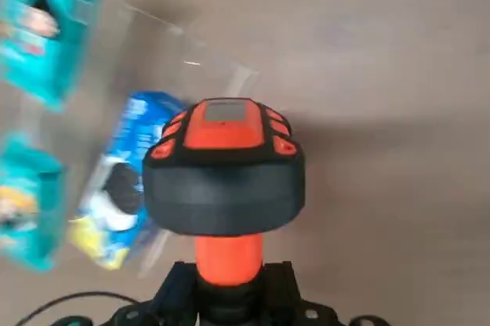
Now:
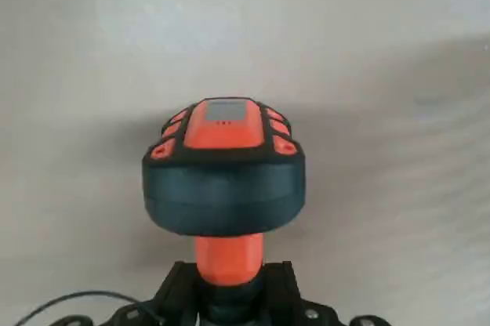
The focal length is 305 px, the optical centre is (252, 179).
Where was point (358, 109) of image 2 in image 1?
[449, 231]
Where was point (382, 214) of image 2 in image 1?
[470, 305]
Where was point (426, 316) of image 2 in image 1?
out of view
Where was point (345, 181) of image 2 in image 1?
[437, 276]
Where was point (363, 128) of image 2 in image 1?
[452, 244]
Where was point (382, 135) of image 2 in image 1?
[469, 250]
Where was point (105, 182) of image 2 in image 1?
[279, 254]
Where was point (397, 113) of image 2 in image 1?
[482, 236]
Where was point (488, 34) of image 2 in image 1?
out of view
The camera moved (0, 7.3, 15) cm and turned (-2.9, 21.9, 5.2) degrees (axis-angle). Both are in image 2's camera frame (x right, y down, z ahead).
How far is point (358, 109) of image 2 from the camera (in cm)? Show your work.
Match in image 1: (449, 231)
Lens distortion: small
Corrected for the turn = (449, 231) rotated by (2.9, -21.9, -5.2) degrees = (313, 198)
Shift in y = 198 - 109 = 89 px
Pixels from centre = 198 - 179 = 19 px
Depth = (focal length * move down - pixels from centre * move ahead) / shift = (305 * 7.3 - 19 * 15) / 89 = (2226.5 - 285) / 89 = 1941.5 / 89 = 21.8 cm
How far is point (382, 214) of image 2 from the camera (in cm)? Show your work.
Match in image 1: (470, 305)
Lens distortion: small
Corrected for the turn = (470, 305) rotated by (2.9, -21.9, -5.2) degrees = (332, 256)
Shift in x = 332 - 382 = -50 px
Pixels from centre = 332 - 252 = 80 px
Depth = (focal length * move right - pixels from centre * move ahead) / shift = (305 * 0 - 80 * 15) / (-50) = (0 - 1200) / (-50) = -1200 / (-50) = 24.0 cm
